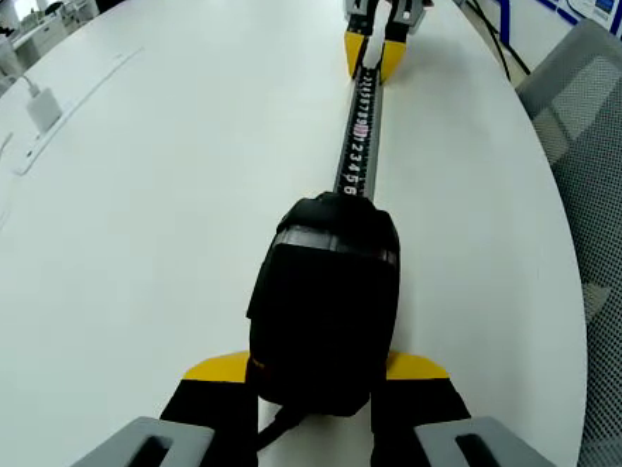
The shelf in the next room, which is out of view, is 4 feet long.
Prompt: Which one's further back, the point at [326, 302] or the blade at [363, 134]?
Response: The blade

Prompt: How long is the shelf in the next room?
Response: The shelf is 4 feet long.

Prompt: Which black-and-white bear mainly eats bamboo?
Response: The giant panda

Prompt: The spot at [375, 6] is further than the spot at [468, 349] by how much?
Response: 10.2 cm

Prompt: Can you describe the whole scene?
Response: A black tape measure is held by a gripper in the foreground, and its numbered blade stretches across a white table to a second gripper at the top. A grey mesh chair stands beside the table on the right. A white plug and cable can be seen on the left.

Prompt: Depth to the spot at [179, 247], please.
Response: 18.3 cm

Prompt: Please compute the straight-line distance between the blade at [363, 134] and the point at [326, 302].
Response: 17.7 cm

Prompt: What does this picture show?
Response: A gripper with yellow-tipped fingers holds a black tape measure whose dark blade is pulled out over a white table toward another yellow-tipped gripper.

